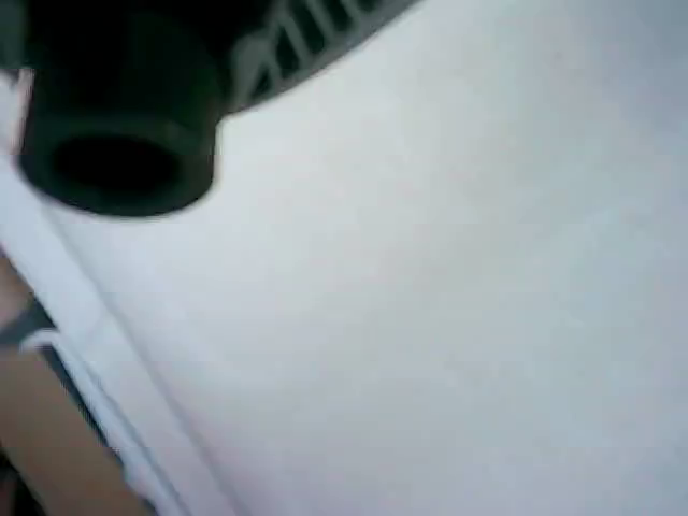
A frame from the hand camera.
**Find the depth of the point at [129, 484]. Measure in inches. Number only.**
10.3

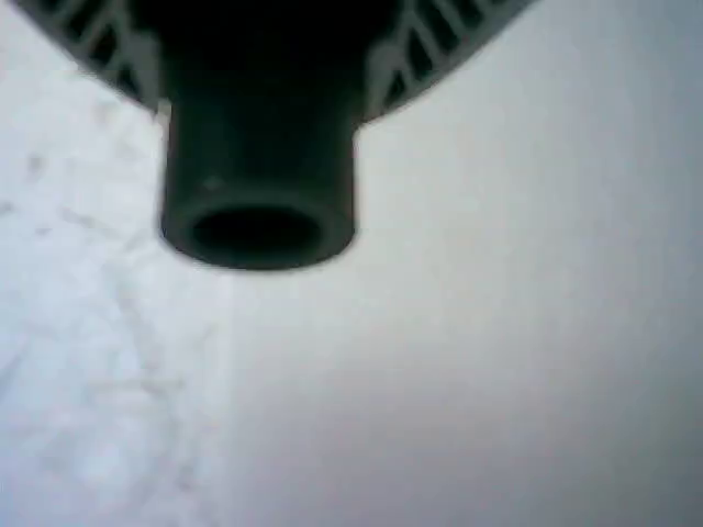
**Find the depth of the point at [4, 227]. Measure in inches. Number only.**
7.6

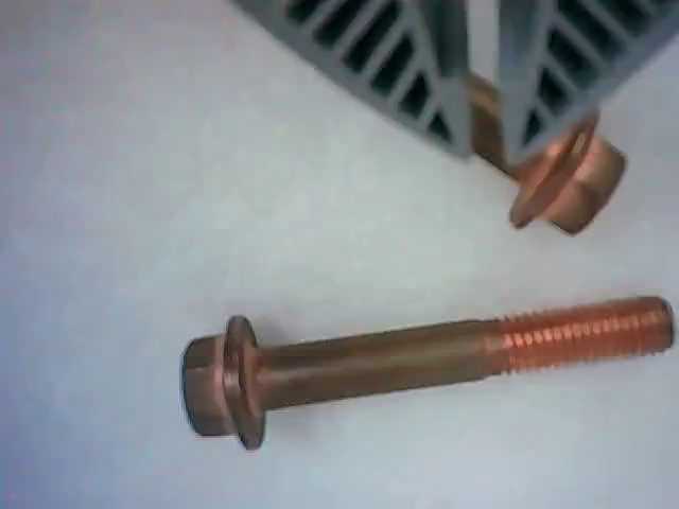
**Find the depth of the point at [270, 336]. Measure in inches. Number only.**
6.9

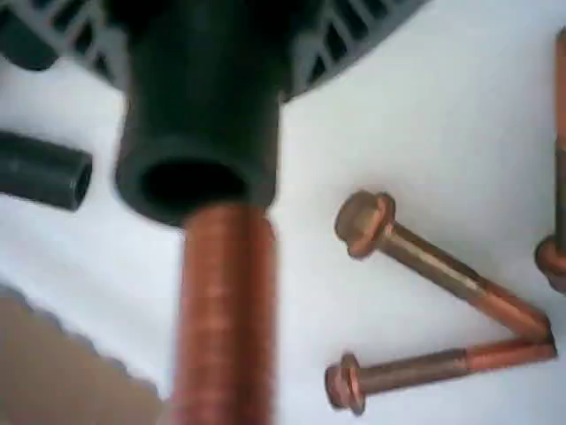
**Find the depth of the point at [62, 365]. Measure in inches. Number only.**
7.2

